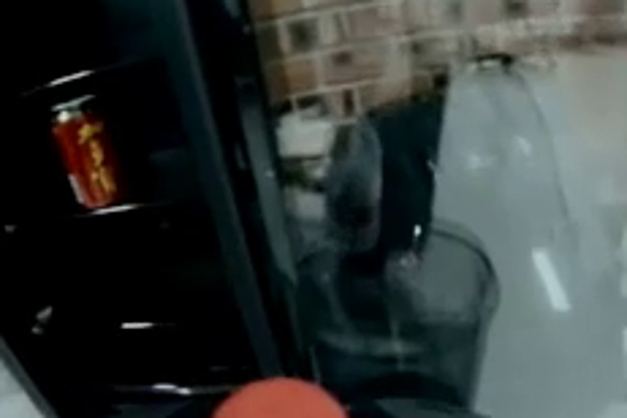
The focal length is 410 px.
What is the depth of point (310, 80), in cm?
65.0
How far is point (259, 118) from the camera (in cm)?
22.7
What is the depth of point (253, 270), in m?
0.255
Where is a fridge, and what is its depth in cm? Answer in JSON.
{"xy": [367, 31], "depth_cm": 60.7}
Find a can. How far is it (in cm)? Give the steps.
Location: (77, 126)
Edge pixels: (71, 104), (104, 205)
Span in pixels = sqrt((104 - 71)^2 + (205 - 104)^2) = 106 px
Physical span: about 10.8 cm
Distance from the camera = focal length * physical span / span in pixels = 410 * 10.8 / 106 = 41.8 cm
